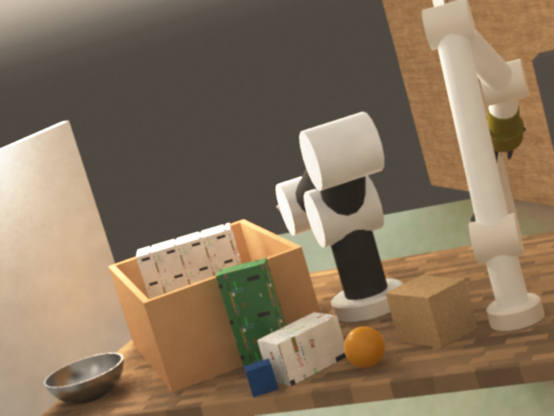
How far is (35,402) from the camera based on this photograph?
246.7cm

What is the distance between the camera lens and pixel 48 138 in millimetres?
2673

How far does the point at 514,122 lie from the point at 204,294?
25.48 inches

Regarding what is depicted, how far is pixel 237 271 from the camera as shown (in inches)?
81.44

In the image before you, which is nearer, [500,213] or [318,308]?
[500,213]

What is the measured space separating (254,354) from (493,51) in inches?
26.28

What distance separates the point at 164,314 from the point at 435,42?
657 mm

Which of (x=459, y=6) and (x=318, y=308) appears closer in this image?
(x=459, y=6)

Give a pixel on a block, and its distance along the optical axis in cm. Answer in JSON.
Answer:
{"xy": [260, 378], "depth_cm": 196.9}

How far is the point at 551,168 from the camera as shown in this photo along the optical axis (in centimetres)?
591.1

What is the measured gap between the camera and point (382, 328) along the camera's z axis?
213.0 centimetres

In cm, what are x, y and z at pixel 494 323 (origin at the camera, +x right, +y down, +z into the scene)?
(35.2, 18.7, 194.2)

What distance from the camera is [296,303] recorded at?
2.162 m

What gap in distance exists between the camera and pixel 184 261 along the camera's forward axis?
2.336 m

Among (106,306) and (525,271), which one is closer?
(525,271)

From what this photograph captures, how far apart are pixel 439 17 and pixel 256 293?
1.835 ft

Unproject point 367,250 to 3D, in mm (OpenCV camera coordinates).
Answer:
(166, 77, 2198)

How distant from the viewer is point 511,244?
6.230ft
